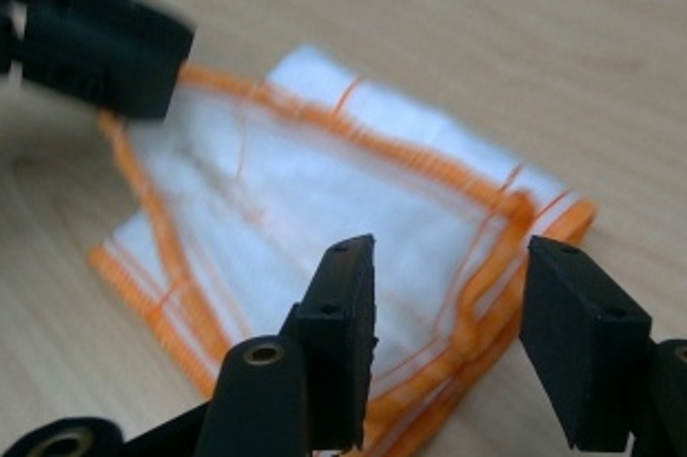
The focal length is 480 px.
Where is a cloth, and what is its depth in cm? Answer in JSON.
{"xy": [300, 160], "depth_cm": 18.2}
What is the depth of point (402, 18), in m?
0.271
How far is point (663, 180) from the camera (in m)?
0.194
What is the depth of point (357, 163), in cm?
17.8
